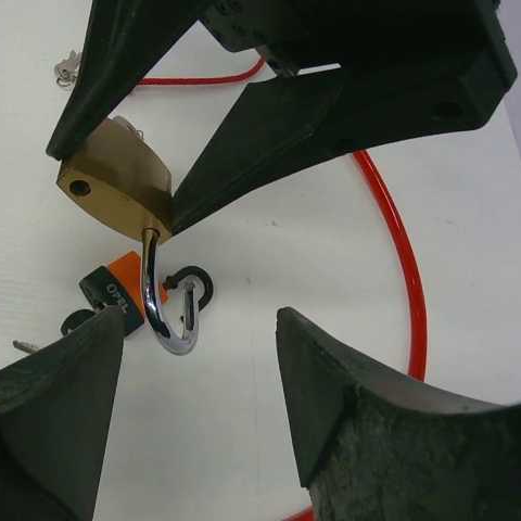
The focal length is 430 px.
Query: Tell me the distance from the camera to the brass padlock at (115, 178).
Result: About 151 millimeters from the camera.
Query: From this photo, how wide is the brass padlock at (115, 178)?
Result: About 46 millimeters.
